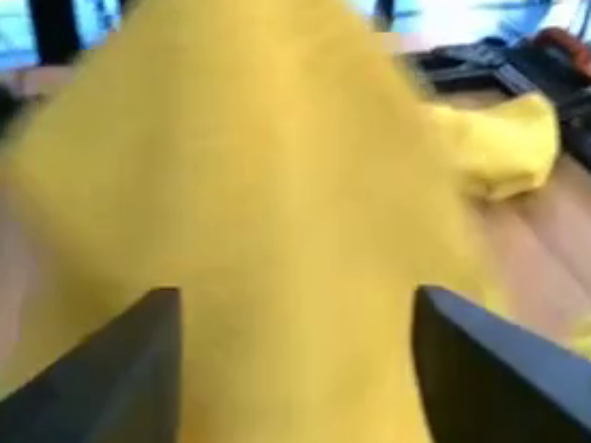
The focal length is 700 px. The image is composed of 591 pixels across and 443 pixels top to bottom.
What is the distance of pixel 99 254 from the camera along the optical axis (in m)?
0.14

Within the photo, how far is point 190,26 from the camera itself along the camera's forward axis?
13.5 cm

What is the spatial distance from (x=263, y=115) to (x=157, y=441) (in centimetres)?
7.3

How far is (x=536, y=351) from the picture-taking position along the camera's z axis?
0.08 m

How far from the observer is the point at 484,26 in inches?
125.95

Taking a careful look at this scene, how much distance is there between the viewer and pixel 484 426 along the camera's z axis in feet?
0.28

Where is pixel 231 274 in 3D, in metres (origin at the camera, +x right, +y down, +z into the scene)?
(-0.013, 0.010, 0.137)

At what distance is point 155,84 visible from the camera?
0.14m

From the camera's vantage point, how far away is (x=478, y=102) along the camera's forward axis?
78.2cm

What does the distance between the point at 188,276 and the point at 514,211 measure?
1.737ft

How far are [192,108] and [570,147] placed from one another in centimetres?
64.1

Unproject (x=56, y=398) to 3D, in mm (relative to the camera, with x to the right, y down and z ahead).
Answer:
(-23, 17, 67)

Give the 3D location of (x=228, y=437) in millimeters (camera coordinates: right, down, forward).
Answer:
(-13, 43, 139)

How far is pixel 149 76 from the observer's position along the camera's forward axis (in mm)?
136

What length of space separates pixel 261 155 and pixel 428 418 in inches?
2.40

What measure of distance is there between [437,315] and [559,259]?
1.668 ft

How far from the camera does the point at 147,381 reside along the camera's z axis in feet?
0.26
